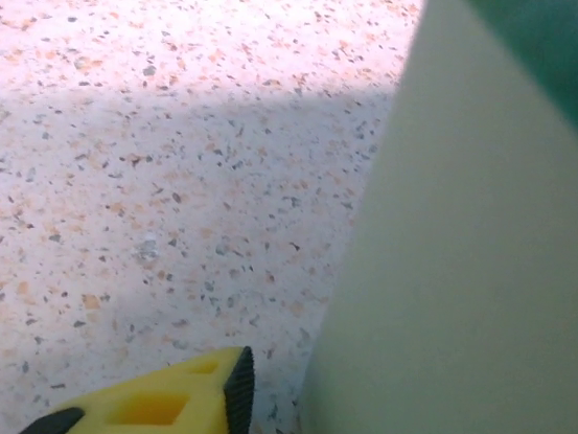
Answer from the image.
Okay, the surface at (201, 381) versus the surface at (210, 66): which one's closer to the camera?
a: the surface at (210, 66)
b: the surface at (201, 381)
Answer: b
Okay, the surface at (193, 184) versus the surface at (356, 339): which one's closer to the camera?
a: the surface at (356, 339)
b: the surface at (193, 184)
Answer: a
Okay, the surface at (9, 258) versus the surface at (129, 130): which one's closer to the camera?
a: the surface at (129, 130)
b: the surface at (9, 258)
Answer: b
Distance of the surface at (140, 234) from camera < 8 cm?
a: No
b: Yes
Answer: a
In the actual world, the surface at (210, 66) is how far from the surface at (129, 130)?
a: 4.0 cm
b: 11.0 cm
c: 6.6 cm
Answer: a
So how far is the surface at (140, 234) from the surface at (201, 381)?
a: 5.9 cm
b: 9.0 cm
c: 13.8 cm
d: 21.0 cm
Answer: a
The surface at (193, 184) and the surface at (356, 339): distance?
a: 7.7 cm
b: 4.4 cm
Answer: a
